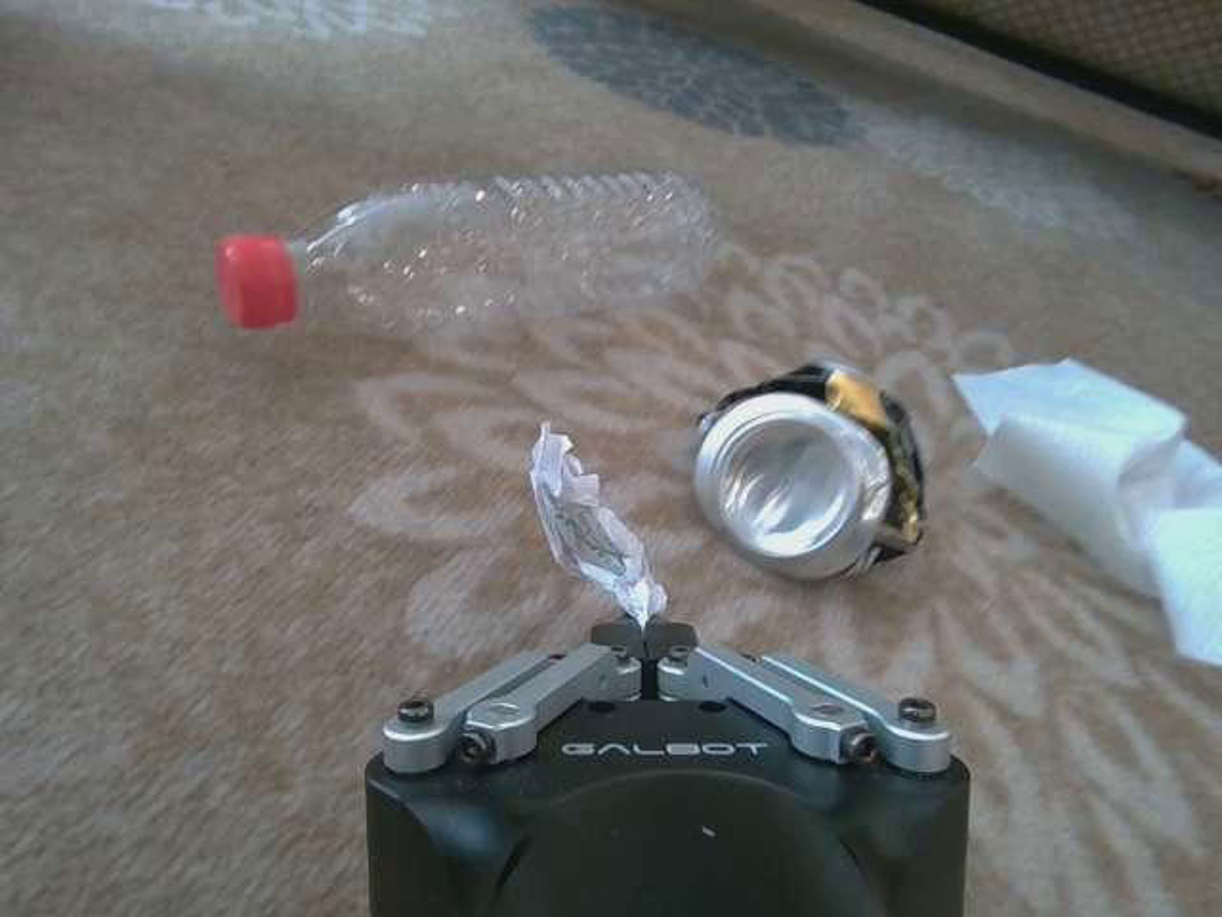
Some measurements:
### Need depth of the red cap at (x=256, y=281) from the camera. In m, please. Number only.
0.252

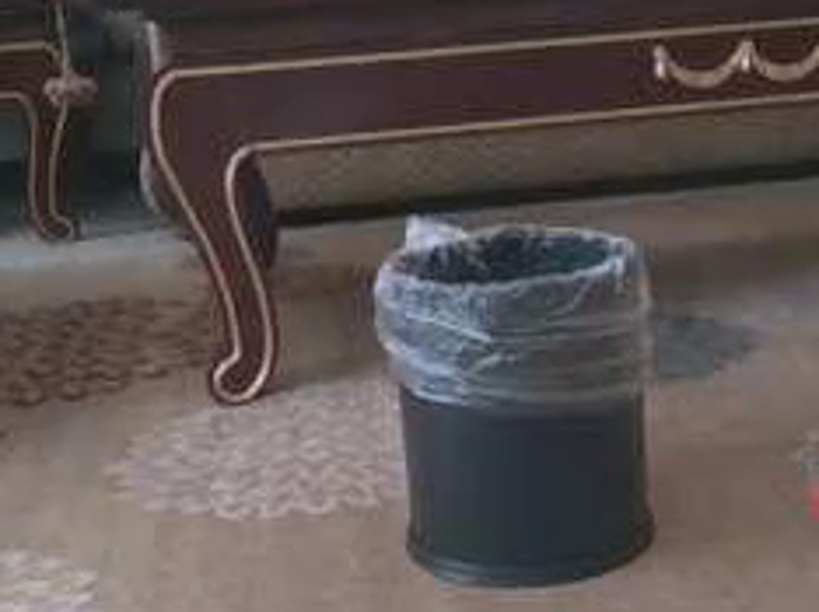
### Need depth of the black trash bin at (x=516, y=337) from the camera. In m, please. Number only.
1.099

